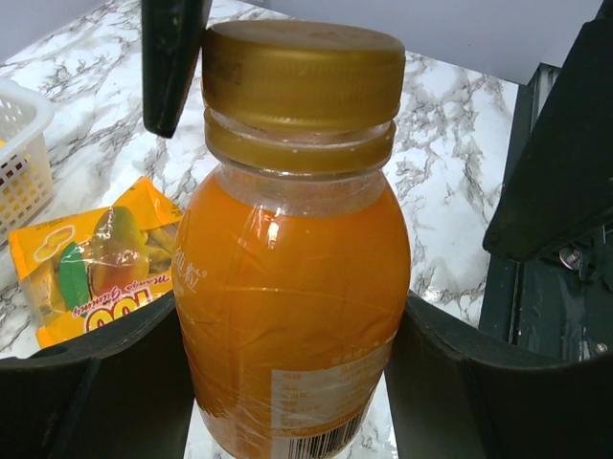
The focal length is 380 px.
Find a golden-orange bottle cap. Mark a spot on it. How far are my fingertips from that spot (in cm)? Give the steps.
Where the fingertips would meet: at (293, 281), depth ~ 14.9 cm
Golden-orange bottle cap: at (297, 76), depth ~ 5.9 cm
Ahead = object depth - fingertip depth = 5.9 - 14.9 = -9.0 cm
Right of the fingertips ~ 0.5 cm
Down from the fingertips ~ -4.3 cm
Straight-line distance = sqrt(ahead**2 + right**2 + down**2) = sqrt((-9.0)**2 + 0.5**2 + (-4.3)**2) = 10.0 cm
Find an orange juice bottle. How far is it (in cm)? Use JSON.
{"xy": [292, 258], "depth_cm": 7.3}
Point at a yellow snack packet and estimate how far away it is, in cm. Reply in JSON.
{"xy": [92, 267], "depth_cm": 27.9}
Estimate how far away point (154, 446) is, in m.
0.093
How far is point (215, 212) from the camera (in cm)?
7.9
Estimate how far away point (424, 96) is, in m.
0.567
